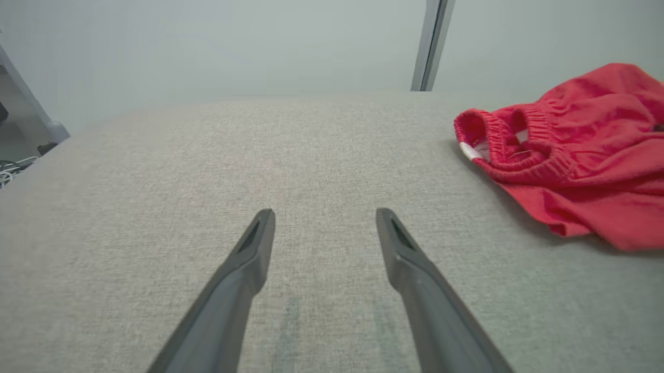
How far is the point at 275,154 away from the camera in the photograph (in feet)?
0.809

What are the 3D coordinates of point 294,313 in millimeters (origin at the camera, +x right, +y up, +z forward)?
(-20, -64, 139)

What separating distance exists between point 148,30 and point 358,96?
1.668 ft

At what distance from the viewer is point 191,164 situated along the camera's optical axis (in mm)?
239

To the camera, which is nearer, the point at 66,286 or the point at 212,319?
the point at 212,319

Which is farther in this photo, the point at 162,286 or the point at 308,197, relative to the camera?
the point at 308,197

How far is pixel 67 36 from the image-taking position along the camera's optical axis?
1.694ft

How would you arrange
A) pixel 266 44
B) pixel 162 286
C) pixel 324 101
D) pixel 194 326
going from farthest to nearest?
pixel 266 44 > pixel 324 101 > pixel 162 286 > pixel 194 326

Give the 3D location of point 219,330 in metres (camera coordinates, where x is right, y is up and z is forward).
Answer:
(-0.027, -0.033, 0.061)

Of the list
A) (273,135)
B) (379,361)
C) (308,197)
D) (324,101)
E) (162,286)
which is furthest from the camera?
(324,101)

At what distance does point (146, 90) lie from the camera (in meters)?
0.613

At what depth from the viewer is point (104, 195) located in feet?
0.697

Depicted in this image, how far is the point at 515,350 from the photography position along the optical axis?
126 millimetres

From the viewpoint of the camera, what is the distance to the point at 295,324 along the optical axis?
5.32 inches

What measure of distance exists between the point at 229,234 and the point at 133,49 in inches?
25.26

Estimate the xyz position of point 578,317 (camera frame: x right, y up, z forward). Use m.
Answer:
(0.139, -0.068, 0.136)

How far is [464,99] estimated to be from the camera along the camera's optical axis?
35.2 cm

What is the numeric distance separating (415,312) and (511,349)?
3.99 inches

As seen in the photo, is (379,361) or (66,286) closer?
(379,361)

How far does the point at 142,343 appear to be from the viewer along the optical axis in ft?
0.424

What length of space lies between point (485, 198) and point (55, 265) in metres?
0.313

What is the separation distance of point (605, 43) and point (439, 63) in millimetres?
452

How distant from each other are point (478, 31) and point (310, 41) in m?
0.414
